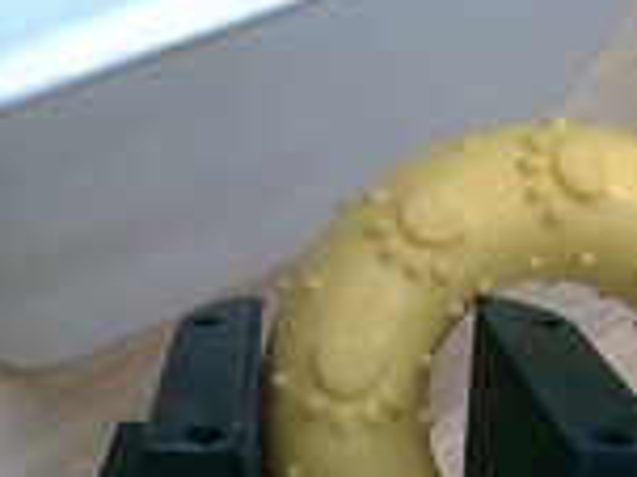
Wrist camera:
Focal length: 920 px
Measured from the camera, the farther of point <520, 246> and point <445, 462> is point <445, 462>.
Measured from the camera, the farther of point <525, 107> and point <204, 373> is point <525, 107>.
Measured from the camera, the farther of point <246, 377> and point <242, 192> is point <242, 192>.
